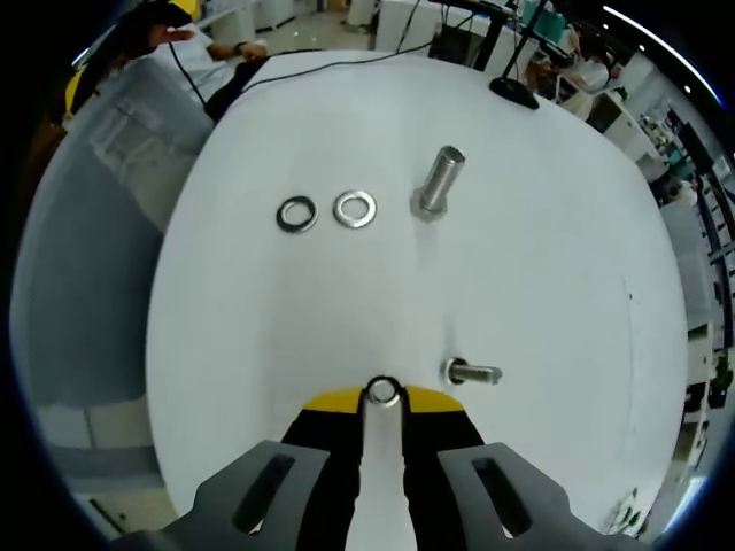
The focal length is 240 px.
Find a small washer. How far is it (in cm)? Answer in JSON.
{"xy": [361, 195], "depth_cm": 19.6}
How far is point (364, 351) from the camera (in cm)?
16.1
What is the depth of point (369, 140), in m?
0.22
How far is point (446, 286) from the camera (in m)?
0.18
